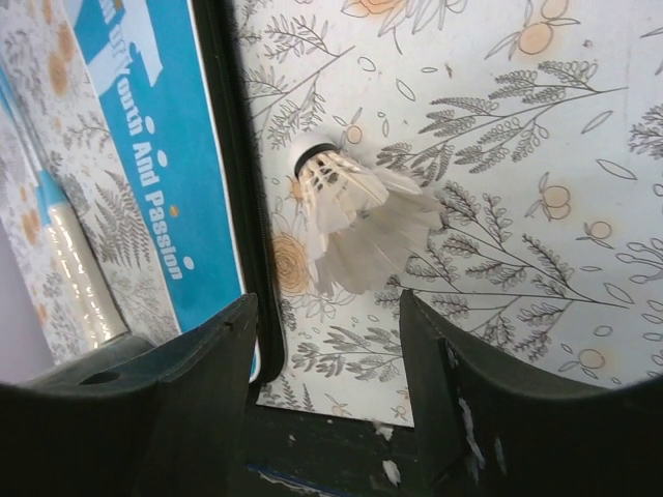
Name the side of the black zipper at (214, 25) where the white shuttlecock at (371, 220) is, left or right. Format: JSON
Answer: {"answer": "right"}
If a laser dot intended for the white shuttlecock at (371, 220) fell on the black zipper at (214, 25), would the dot be off to the right or left of where it should be? Format: JSON
Answer: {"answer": "left"}
With y pointing up, when moving the mouse from the white shuttlecock at (371, 220) to the black zipper at (214, 25), is the vertical offset positive or negative? Format: JSON
Answer: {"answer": "positive"}
If this image were a map with north pointing down, which of the black zipper at (214, 25) or the white shuttlecock at (371, 220) would lie further north? Format: JSON
Answer: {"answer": "the white shuttlecock"}
